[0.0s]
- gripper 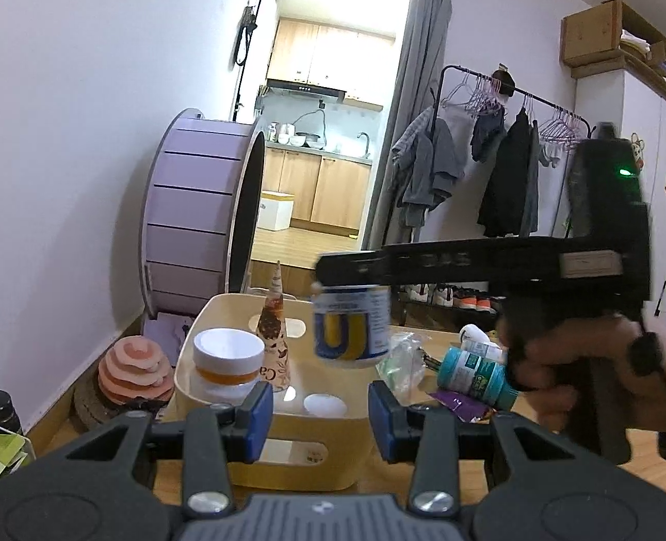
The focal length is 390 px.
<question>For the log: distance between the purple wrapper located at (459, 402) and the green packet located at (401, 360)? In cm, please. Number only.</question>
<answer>8.2</answer>
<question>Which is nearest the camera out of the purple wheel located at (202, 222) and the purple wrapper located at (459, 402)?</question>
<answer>purple wrapper</answer>
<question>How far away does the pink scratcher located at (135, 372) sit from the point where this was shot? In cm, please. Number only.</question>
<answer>91.0</answer>
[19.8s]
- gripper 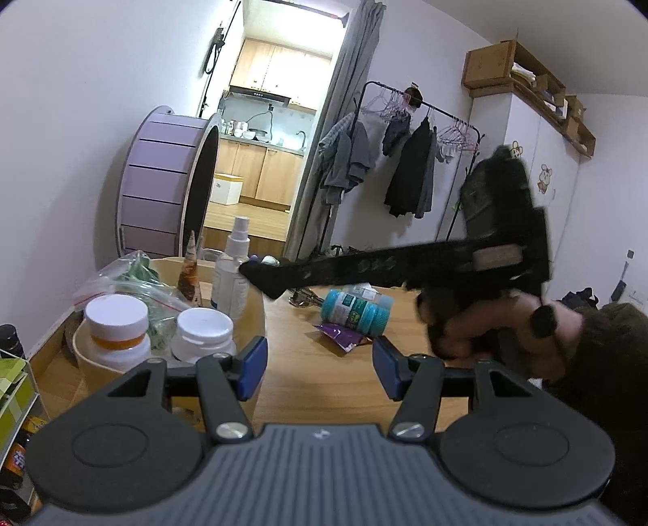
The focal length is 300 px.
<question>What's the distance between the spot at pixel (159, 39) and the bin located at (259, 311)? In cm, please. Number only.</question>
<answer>141.8</answer>
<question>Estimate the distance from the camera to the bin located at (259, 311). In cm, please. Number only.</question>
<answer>27.4</answer>
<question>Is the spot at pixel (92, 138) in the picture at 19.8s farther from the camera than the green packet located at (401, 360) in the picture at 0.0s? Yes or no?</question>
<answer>yes</answer>
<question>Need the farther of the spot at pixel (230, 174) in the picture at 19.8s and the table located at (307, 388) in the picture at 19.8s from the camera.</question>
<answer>spot at pixel (230, 174) in the picture at 19.8s</answer>
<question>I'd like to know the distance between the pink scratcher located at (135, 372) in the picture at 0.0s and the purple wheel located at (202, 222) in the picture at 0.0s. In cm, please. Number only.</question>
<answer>45.4</answer>
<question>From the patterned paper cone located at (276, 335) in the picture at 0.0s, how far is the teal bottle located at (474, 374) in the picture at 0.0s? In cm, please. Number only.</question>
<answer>20.7</answer>
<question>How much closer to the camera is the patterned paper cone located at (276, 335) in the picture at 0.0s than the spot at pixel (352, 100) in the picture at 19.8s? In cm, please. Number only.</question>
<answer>154.1</answer>
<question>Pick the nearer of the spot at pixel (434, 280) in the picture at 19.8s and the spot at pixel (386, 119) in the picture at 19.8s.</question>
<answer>spot at pixel (434, 280) in the picture at 19.8s</answer>
